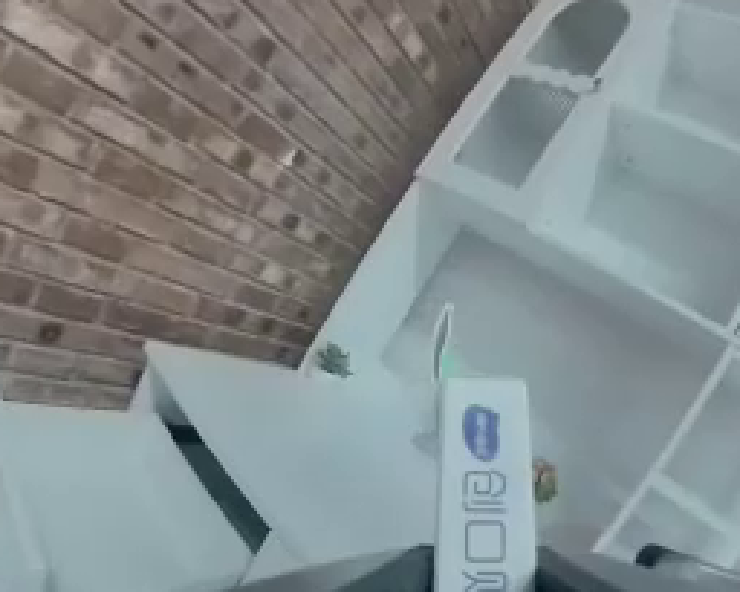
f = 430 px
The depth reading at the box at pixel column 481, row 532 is 9.3 centimetres.
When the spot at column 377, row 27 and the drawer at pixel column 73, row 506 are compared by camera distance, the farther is the spot at column 377, row 27.
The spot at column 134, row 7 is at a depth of 56.6 centimetres.
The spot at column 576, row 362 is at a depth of 89.2 centimetres.
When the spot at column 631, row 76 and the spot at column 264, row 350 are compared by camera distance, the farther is the spot at column 264, row 350.
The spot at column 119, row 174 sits 67.6 centimetres from the camera.
